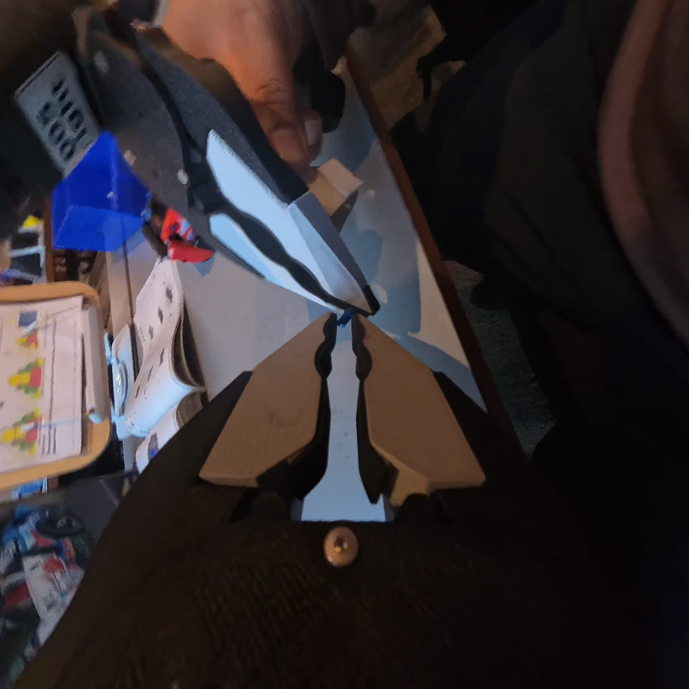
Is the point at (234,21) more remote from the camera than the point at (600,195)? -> No
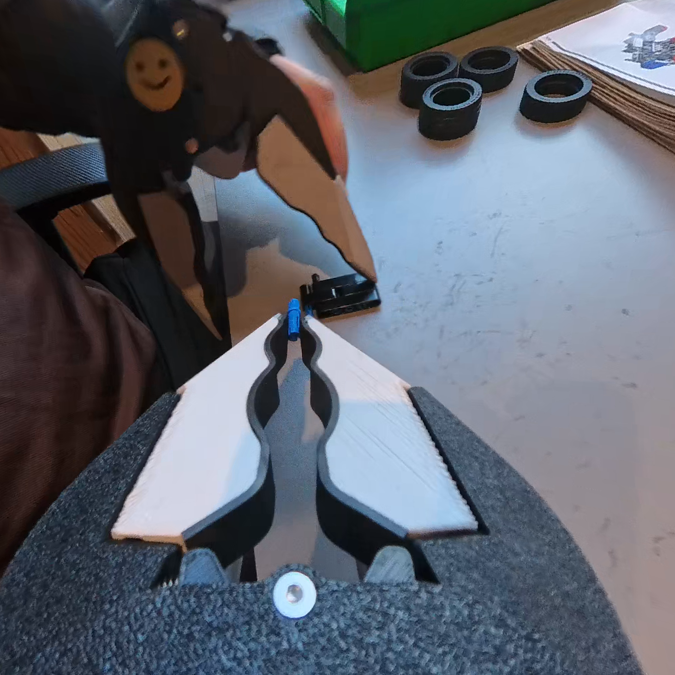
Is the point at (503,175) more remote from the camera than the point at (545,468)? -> Yes
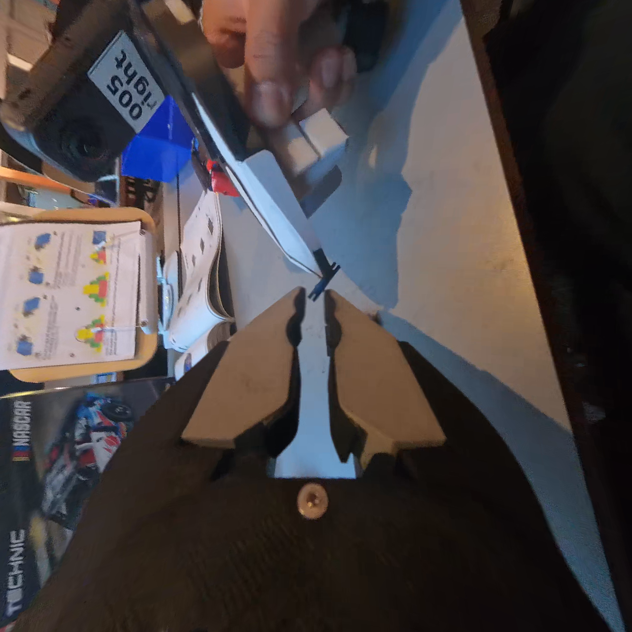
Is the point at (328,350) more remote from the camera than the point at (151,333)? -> No
